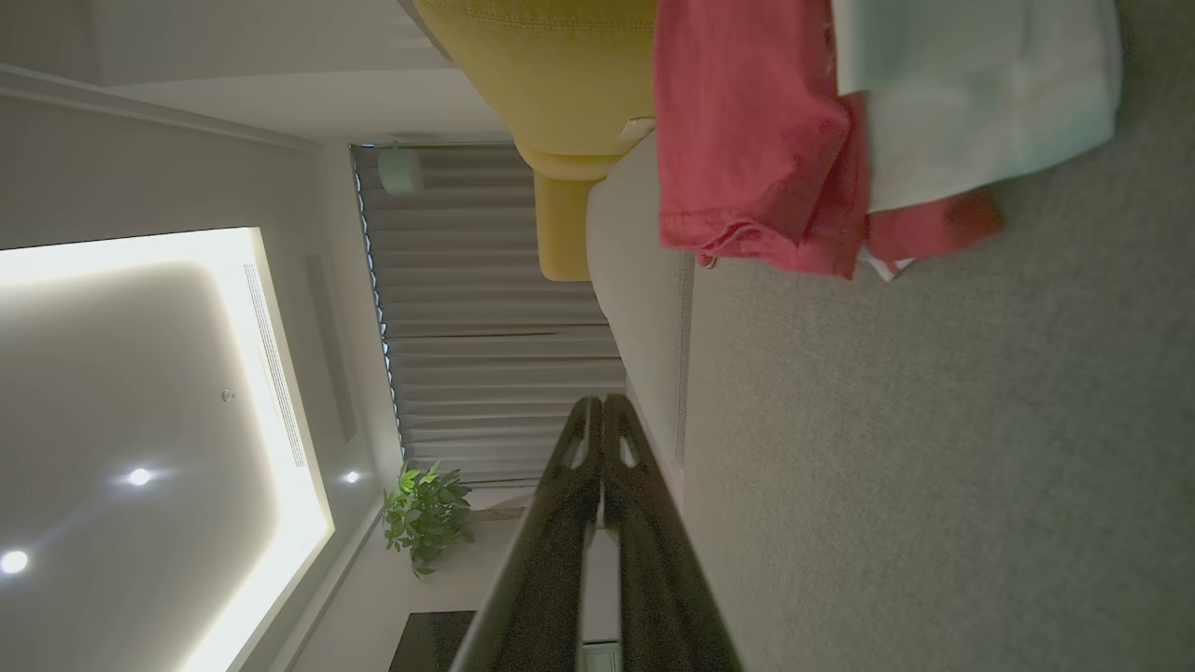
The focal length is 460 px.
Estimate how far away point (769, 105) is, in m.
0.148
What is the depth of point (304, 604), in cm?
306.0
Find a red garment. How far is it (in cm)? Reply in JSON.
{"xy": [761, 136], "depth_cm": 15.7}
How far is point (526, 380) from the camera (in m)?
4.131
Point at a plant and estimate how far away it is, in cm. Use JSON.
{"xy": [425, 505], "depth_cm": 353.5}
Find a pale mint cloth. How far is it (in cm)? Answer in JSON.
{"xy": [990, 108], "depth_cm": 10.6}
